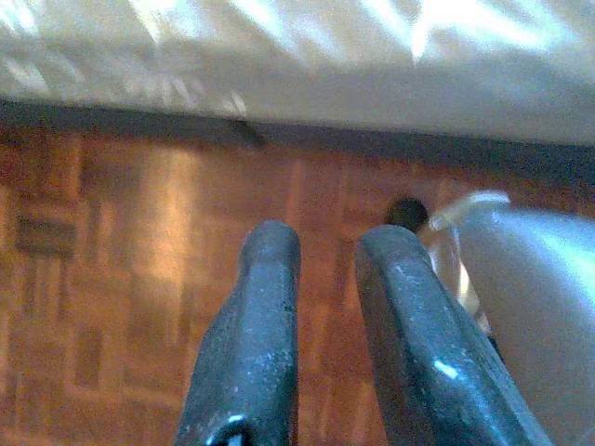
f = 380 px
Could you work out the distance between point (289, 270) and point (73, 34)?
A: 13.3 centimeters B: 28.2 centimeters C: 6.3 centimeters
B
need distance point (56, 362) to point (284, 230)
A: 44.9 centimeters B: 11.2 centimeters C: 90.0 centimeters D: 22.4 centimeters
C
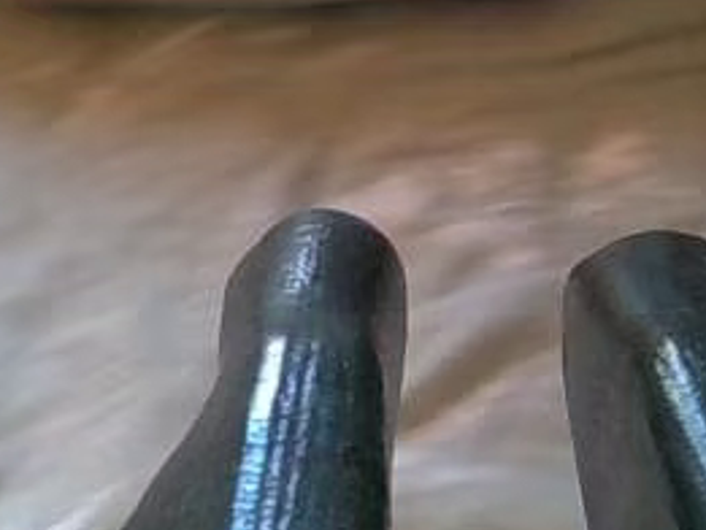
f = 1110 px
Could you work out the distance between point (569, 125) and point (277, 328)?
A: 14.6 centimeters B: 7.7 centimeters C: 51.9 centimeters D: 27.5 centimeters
C
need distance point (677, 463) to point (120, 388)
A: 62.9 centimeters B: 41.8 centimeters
B
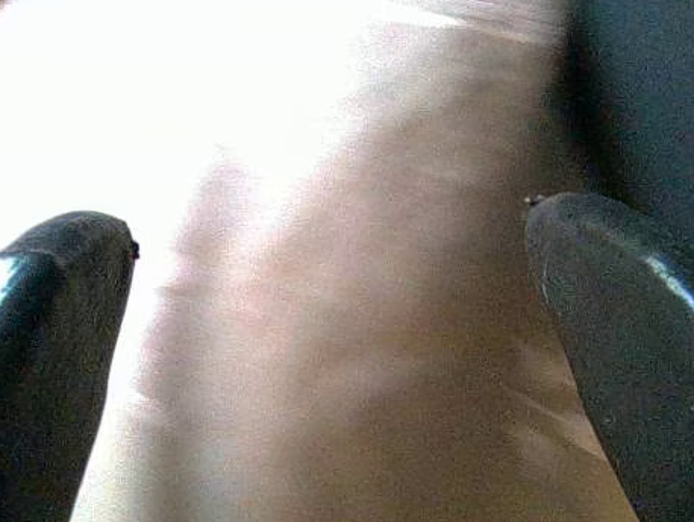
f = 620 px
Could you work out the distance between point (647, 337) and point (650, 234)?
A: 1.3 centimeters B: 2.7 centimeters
A
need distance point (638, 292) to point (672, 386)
1.1 centimeters
